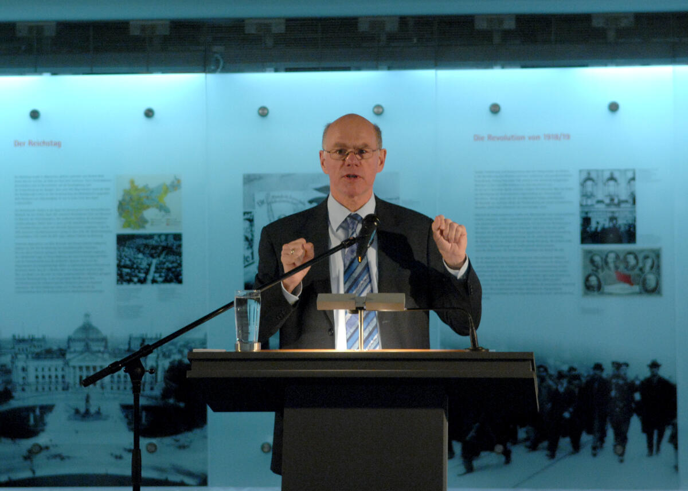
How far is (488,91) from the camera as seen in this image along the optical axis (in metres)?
10.3

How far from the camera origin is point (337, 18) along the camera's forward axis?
34.1ft

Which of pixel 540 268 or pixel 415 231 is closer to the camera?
pixel 415 231

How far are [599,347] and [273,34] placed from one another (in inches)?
118

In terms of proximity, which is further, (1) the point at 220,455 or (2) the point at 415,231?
(1) the point at 220,455

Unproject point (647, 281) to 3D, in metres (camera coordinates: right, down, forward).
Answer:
(1.97, 0.23, 10.05)

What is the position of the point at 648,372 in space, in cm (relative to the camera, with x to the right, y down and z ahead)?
(197, 82, 998)

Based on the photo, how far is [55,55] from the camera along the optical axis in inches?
413

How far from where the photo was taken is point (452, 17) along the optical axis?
10312mm

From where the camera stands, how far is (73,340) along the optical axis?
1035 cm

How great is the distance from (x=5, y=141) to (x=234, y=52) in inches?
66.9

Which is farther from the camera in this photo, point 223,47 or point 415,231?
point 223,47

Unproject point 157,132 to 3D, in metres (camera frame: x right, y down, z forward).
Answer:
(-1.27, -0.77, 10.50)

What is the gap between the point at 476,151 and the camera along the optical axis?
404 inches

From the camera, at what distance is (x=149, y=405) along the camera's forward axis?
10.3 m

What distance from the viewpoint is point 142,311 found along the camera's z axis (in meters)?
10.4

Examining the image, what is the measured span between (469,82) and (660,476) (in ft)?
9.40

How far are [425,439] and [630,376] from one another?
645cm

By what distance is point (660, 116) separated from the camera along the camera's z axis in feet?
33.4

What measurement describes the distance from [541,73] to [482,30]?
49 cm

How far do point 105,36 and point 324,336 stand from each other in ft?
17.7
